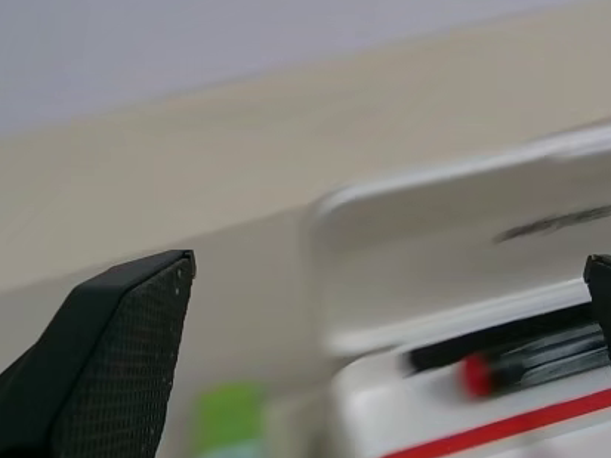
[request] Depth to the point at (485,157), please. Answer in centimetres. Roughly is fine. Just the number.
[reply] 19
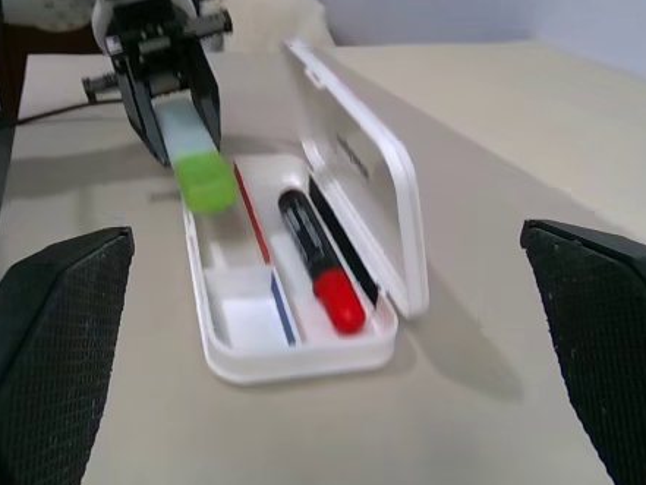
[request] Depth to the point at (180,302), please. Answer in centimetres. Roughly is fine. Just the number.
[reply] 28
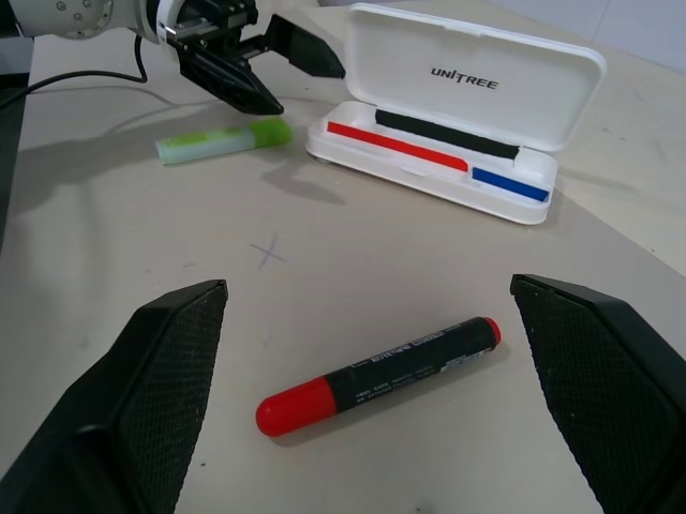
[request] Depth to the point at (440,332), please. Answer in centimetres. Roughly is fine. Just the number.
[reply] 21
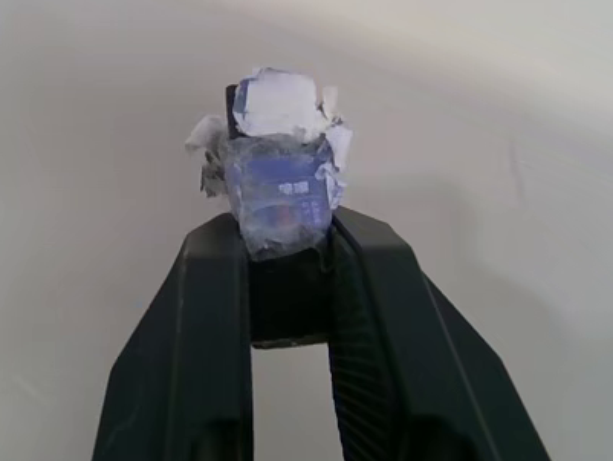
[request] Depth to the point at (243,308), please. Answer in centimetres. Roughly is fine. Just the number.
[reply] 7
